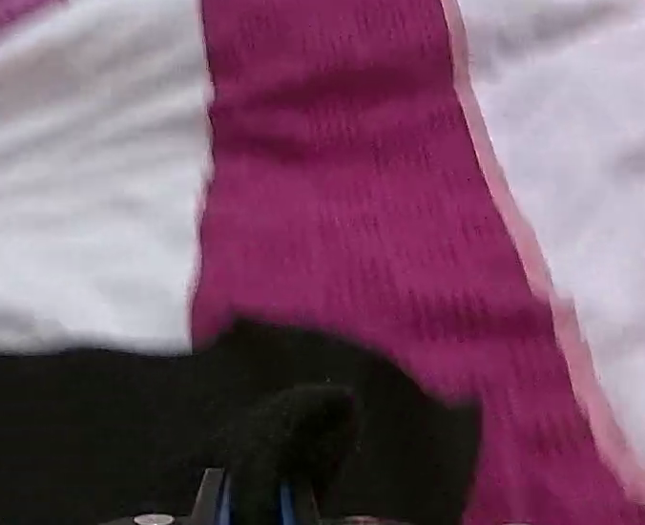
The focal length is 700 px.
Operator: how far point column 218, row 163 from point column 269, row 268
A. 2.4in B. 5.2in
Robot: B. 5.2in
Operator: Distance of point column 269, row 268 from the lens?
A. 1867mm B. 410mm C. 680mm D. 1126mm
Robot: B. 410mm
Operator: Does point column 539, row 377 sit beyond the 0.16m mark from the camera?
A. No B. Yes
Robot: B. Yes
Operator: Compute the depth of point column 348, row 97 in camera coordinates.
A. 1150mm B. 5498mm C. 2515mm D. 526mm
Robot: D. 526mm
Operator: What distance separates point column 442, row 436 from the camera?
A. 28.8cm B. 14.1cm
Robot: A. 28.8cm
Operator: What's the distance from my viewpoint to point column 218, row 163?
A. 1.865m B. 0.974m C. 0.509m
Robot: C. 0.509m
